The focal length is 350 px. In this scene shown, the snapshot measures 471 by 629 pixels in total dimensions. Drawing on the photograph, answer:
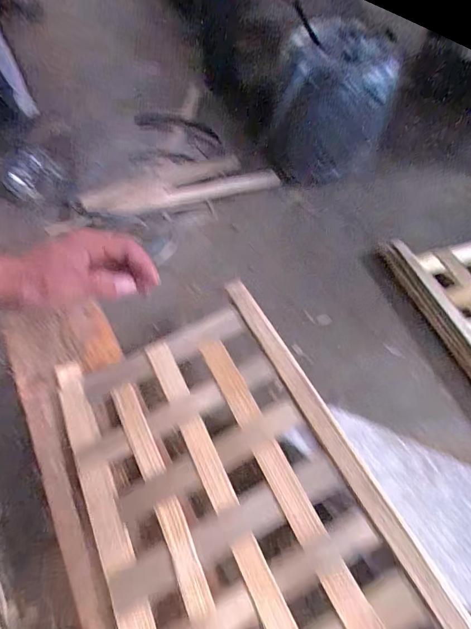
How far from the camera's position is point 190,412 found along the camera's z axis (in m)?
0.356

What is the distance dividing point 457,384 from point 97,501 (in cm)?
40.6

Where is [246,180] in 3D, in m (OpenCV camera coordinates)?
(0.019, -0.231, 0.613)

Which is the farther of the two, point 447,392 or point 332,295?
point 332,295

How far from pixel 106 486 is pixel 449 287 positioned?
1.564 ft

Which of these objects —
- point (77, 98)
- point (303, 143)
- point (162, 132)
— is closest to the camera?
point (303, 143)

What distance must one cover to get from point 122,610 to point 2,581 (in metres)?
0.139

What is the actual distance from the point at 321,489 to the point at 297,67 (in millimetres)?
573

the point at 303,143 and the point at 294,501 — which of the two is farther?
the point at 303,143

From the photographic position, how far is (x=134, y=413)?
14.07 inches

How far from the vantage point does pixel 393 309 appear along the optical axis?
46.1 centimetres

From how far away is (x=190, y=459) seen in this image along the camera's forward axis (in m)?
0.331

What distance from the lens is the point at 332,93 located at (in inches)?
21.31

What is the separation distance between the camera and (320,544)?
285 millimetres

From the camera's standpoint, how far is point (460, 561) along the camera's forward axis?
28.4cm

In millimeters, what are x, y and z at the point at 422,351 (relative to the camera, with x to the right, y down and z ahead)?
(232, 45, 438)

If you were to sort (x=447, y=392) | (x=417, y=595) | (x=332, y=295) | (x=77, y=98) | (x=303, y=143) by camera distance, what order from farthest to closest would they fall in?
1. (x=77, y=98)
2. (x=303, y=143)
3. (x=332, y=295)
4. (x=447, y=392)
5. (x=417, y=595)

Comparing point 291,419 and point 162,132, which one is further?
point 162,132

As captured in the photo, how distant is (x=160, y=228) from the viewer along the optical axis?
22.76 inches

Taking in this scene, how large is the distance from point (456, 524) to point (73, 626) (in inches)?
13.46

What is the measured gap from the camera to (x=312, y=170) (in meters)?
0.610

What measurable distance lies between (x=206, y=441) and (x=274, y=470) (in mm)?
69

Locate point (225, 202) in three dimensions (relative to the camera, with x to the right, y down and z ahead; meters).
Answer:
(-0.018, -0.195, 0.616)
